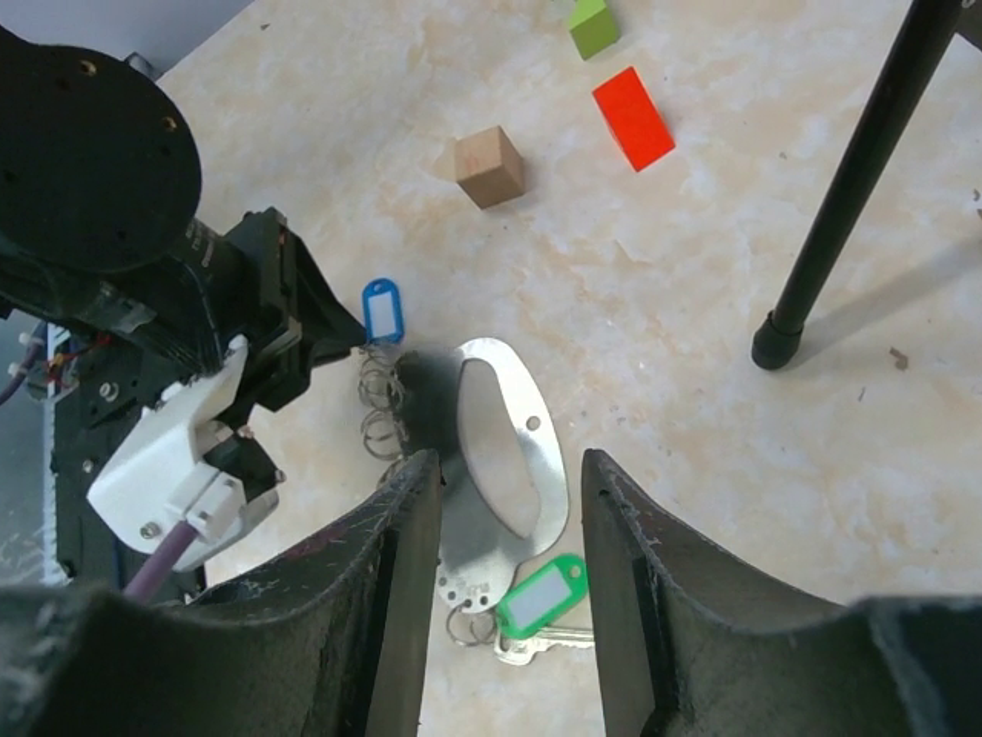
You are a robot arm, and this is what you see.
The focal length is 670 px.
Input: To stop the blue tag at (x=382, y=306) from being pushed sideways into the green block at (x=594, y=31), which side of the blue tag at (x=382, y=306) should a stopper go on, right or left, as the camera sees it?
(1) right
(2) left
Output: 1
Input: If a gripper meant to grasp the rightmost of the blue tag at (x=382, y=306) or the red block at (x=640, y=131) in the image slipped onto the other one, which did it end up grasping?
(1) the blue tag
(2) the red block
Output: 1
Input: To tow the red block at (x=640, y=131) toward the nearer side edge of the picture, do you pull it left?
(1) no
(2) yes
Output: 1
